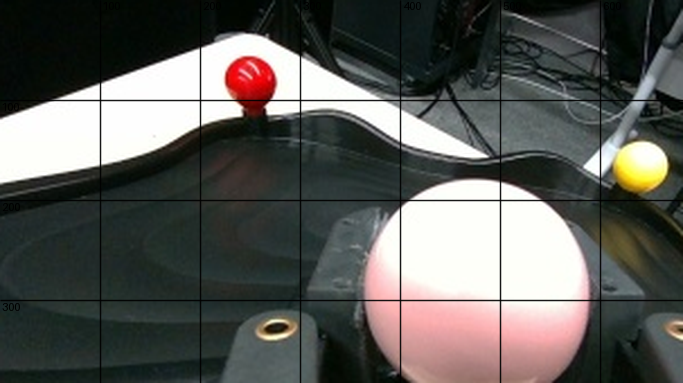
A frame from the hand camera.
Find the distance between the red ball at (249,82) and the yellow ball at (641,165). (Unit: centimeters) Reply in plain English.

Roughly 24.1 centimeters in a straight line.

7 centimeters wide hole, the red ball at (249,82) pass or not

yes

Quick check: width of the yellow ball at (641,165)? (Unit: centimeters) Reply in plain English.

It's about 3.2 centimeters across.

